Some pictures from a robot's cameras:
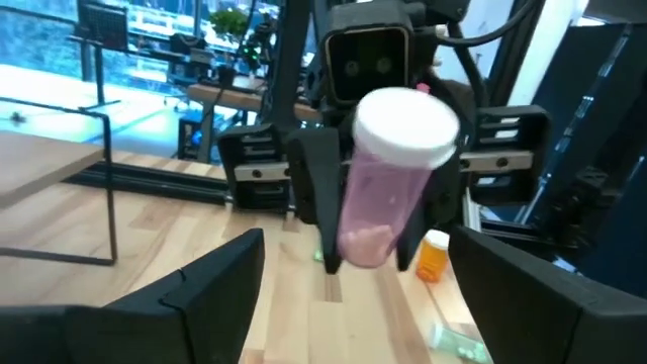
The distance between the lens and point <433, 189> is 18 centimeters.
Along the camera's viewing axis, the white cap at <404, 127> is 9 centimeters out.
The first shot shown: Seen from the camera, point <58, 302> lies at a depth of 33 centimeters.
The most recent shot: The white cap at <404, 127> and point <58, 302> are 40 centimeters apart.
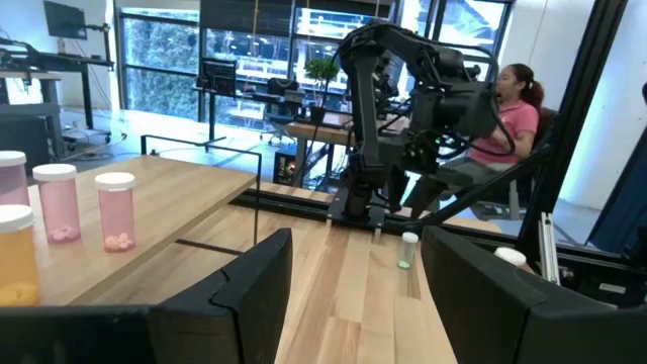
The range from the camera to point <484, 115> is 45 centimeters.
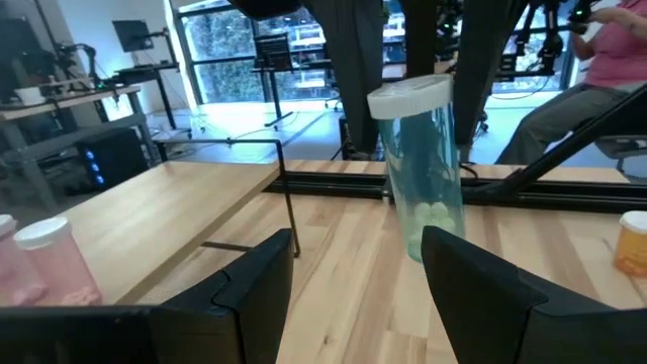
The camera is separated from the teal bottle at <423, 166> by 10 centimeters.
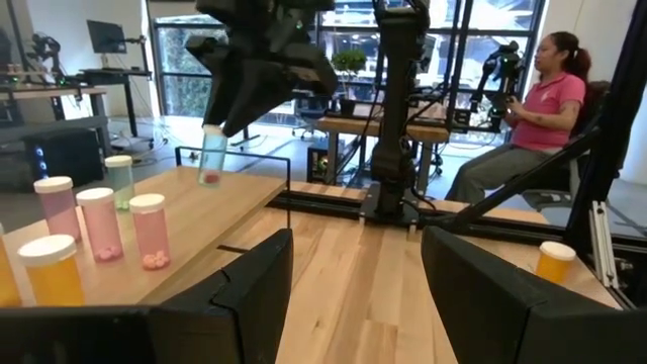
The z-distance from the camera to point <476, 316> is 7 centimeters.
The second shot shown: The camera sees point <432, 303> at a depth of 50 centimeters.
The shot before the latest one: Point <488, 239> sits 48 centimeters from the camera.
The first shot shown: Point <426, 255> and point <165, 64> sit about 394 centimeters from each other.
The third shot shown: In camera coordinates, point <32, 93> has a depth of 262 centimeters.
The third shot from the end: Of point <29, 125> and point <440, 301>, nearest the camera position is point <440, 301>.
